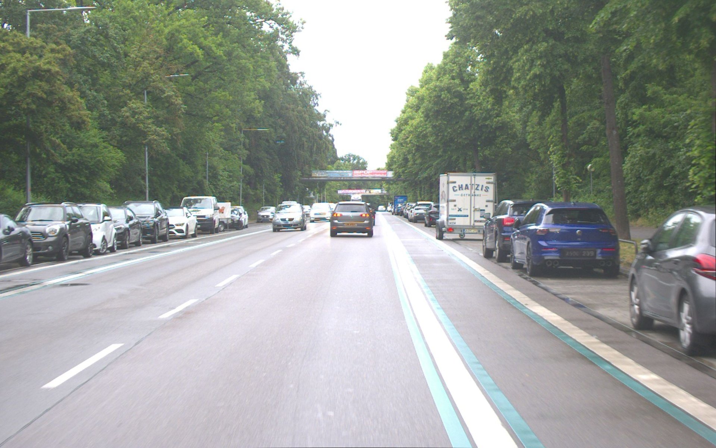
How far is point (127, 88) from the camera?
6340cm

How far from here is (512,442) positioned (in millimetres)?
7942

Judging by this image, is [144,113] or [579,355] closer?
[579,355]

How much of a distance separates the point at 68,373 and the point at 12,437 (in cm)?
303

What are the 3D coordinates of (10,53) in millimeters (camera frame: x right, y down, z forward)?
(-11119, -5316, 41142)

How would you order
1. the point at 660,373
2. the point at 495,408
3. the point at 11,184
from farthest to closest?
1. the point at 11,184
2. the point at 660,373
3. the point at 495,408

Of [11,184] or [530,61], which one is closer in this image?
[530,61]

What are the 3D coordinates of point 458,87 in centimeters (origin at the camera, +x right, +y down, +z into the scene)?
(634, -806, 7844)

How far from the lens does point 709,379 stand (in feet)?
34.8

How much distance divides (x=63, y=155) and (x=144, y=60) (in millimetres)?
20059

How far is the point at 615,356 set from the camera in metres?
12.3

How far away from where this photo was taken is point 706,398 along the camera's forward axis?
9.67 metres

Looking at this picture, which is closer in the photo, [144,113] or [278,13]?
[144,113]

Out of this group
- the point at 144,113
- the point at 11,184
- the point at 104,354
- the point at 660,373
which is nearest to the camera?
the point at 660,373

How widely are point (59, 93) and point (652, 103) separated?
25.5 meters

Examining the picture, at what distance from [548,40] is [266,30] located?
3563 centimetres

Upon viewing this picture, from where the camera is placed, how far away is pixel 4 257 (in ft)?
91.4

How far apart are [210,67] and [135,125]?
16.5 m

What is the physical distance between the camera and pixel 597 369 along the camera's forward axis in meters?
11.3

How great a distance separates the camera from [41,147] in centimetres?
4422

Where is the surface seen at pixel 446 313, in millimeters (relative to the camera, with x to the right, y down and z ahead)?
(1157, 1189, 16305)

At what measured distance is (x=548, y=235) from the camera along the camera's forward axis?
24627mm

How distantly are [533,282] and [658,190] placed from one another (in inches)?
1186
